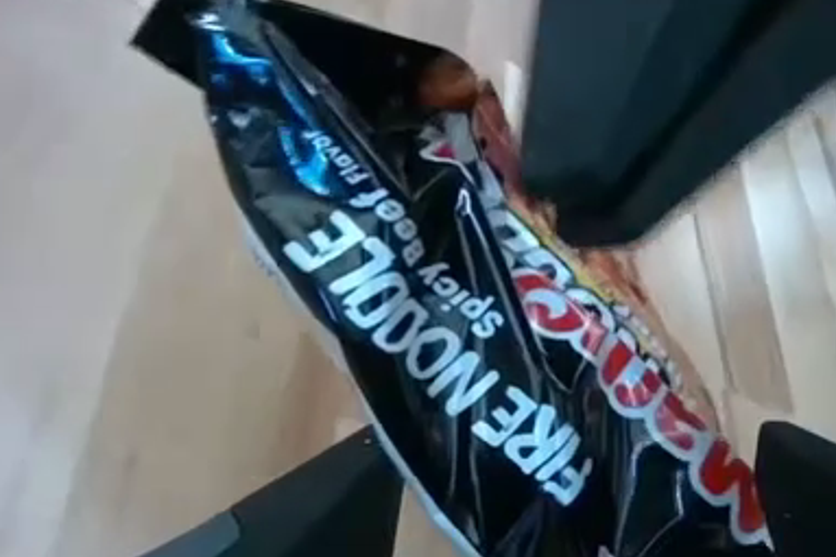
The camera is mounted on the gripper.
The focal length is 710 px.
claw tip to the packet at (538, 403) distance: 2 centimeters
